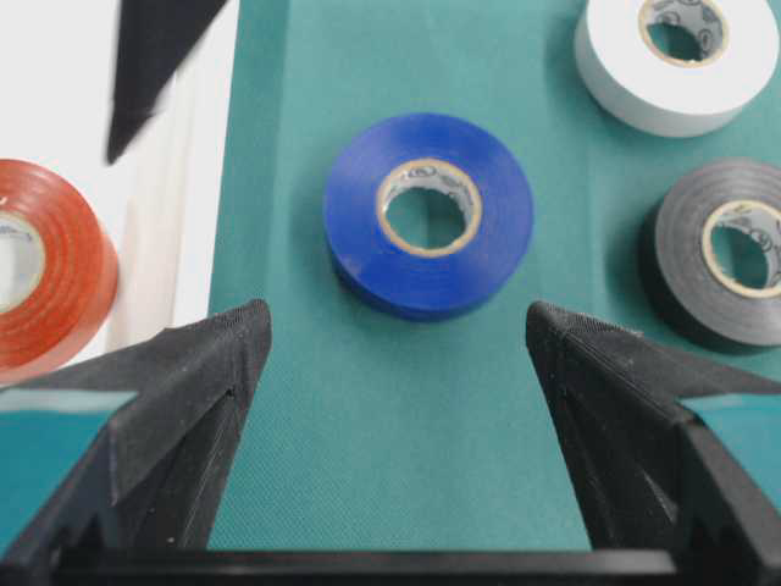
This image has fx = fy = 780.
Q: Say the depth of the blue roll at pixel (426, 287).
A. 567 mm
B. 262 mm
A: B
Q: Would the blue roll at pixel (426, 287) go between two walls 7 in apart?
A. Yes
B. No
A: A
